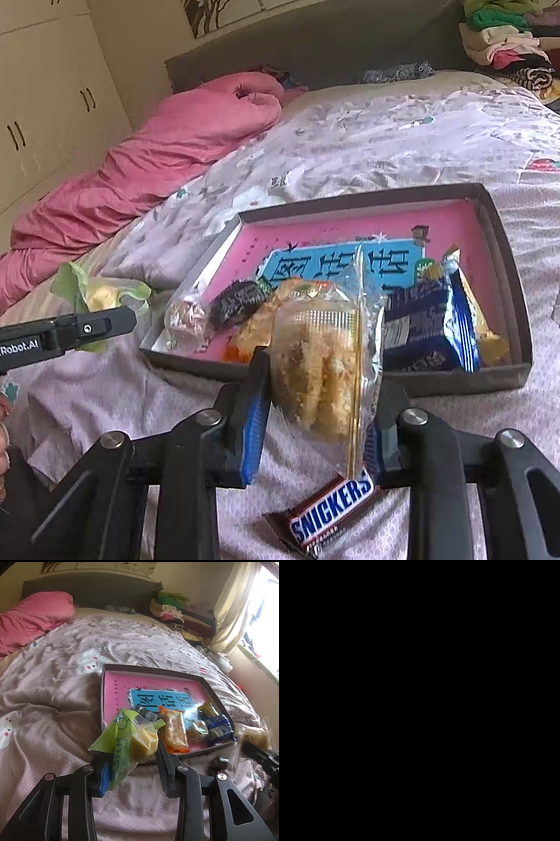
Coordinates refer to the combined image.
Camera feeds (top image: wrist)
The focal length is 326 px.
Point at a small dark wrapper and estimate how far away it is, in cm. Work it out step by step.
Position in the image: (240, 303)
Opposite edges: (212, 326), (259, 282)
Size in pixels = sqrt((259 - 212)**2 + (326 - 282)**2) = 64 px
Actual size ~ 5.7 cm
Depth = focal length * actual size / size in pixels = 326 * 5.7 / 64 = 29.0 cm
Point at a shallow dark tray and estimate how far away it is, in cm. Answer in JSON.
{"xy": [502, 380], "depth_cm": 15.2}
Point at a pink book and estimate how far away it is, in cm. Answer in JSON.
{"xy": [311, 234], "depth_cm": 36.8}
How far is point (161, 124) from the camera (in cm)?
72.0
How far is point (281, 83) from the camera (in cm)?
169.5
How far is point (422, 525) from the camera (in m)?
0.043
